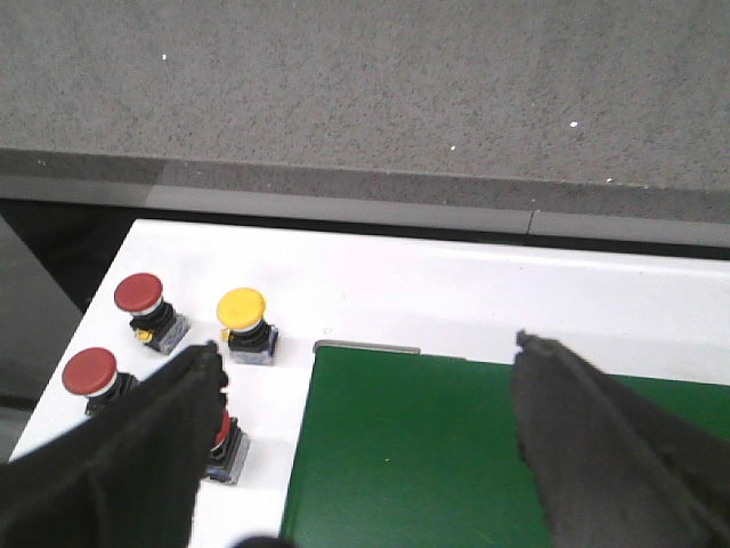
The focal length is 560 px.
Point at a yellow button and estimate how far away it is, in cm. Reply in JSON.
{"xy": [242, 307], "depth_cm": 43.6}
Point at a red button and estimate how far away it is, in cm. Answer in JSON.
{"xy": [138, 291], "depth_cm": 45.0}
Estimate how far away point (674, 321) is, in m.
0.495
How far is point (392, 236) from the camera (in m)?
0.578
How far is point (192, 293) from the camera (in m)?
0.538
